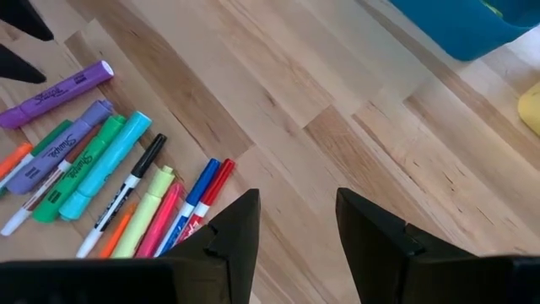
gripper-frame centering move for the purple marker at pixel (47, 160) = left by 23.4 centimeters and down by 4.5 centimeters
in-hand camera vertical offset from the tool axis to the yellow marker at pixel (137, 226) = down by 9.7 centimeters
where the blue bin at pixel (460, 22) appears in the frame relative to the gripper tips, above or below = above
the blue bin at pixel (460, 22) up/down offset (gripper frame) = up by 7.9 centimeters
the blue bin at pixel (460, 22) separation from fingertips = 24.0 centimeters
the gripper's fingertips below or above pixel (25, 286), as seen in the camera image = above
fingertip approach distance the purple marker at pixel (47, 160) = 15.1 centimeters
